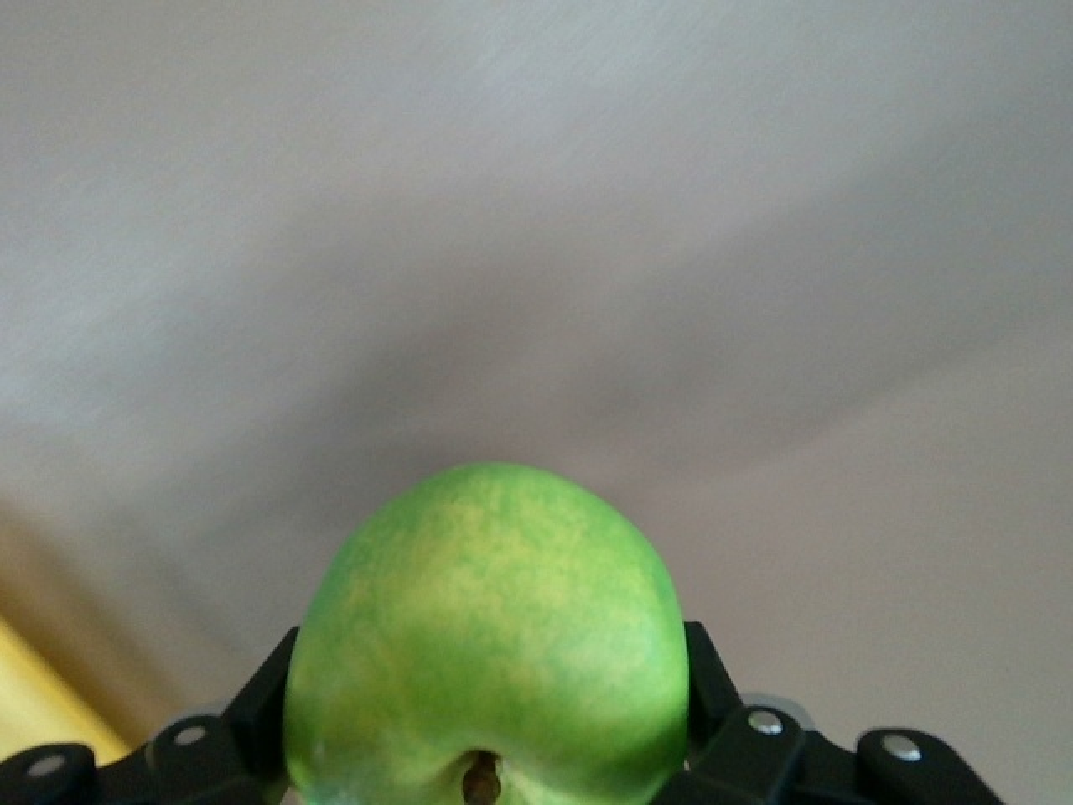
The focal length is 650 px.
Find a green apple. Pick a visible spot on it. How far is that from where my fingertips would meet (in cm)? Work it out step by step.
Where the fingertips would meet: pixel (497, 641), depth ≈ 16.4 cm
Green apple: pixel (490, 649), depth ≈ 10.5 cm
Ahead = object depth − fingertip depth = 10.5 − 16.4 = -5.9 cm
Right of the fingertips ≈ 0.3 cm
Down from the fingertips ≈ -2.0 cm
Straight-line distance = √(ahead² + right² + down²) = √((-5.9)² + 0.3² + (-2.0)²) = 6.2 cm
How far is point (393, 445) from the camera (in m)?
0.25
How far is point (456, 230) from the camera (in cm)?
21.7
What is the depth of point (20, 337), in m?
0.23
